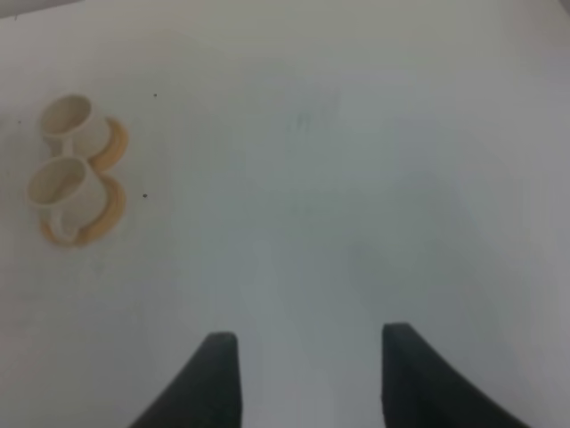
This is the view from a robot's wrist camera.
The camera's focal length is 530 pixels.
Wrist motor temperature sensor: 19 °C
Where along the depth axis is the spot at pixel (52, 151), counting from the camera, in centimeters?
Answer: 50.7
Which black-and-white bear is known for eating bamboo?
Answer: The giant panda
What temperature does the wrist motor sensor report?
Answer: The wrist motor sensor reports 19 °C.
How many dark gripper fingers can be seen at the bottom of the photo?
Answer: Two fingers
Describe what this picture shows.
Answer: Pale cups with handles sit on round tan bases at the left of a light, smooth surface, with dark gripper fingers at the bottom edge.
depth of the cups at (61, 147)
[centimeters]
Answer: 49.2
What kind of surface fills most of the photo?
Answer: It is a plain, smooth, pale grey surface, like a tabletop.
